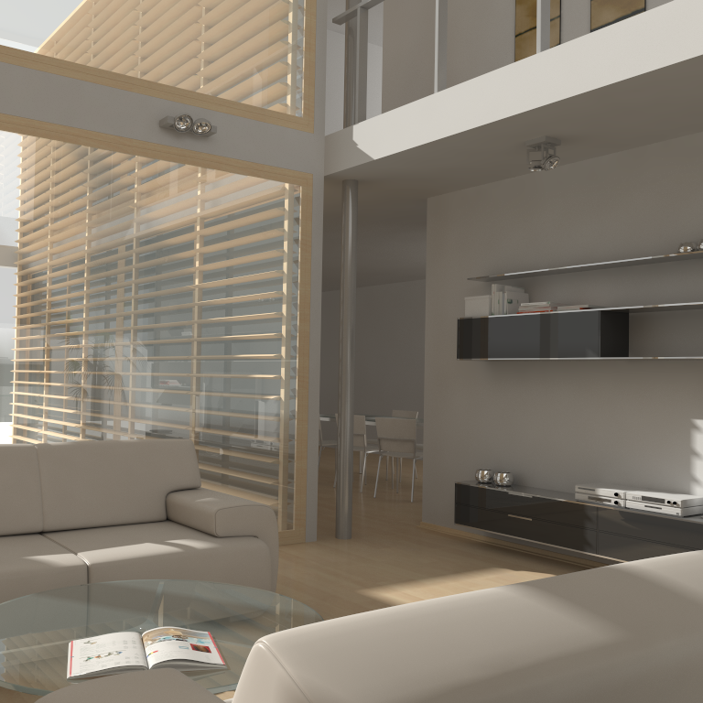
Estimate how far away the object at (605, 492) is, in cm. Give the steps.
Edges: (574, 488), (628, 494)
Physical span ~ 33.5 cm
Apparent span = sqrt((628 - 574)**2 + (494 - 488)**2) = 54 px
Focal length ~ 810 px
Depth = focal length * physical span / apparent span = 810 * 33.5 / 54 = 502.5 cm
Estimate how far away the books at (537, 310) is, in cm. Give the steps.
Edges: (518, 311), (555, 308)
Physical span ~ 25.6 cm
Apparent span = sqrt((555 - 518)**2 + (311 - 308)**2) = 37 px
Depth = focal length * physical span / apparent span = 810 * 25.6 / 37 = 560.4 cm
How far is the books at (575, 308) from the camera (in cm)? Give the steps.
Edges: (556, 309), (589, 306)
Physical span ~ 20.9 cm
Apparent span = sqrt((589 - 556)**2 + (309 - 306)**2) = 33 px
Depth = focal length * physical span / apparent span = 810 * 20.9 / 33 = 513.0 cm
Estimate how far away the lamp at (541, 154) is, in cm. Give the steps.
Edges: (545, 136), (545, 170)
Physical span ~ 21.2 cm
Apparent span = 170 - 136 = 34 px
Depth = focal length * physical span / apparent span = 810 * 21.2 / 34 = 505.1 cm
